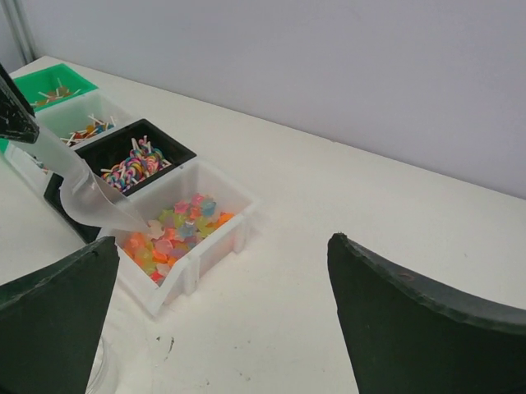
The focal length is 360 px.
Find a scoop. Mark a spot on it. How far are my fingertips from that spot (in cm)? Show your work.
Where the fingertips would meet: at (221, 242), depth ≈ 14.9 cm
Scoop: at (85, 196), depth ≈ 31.2 cm
Ahead = object depth − fingertip depth = 31.2 − 14.9 = 16.3 cm
Right of the fingertips ≈ -12.1 cm
Down from the fingertips ≈ -2.1 cm
Distance = √(ahead² + right² + down²) = √(16.3² + (-12.1)² + (-2.1)²) = 20.4 cm
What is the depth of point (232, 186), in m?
0.465
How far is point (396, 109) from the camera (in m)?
0.580
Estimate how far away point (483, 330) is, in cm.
5.9
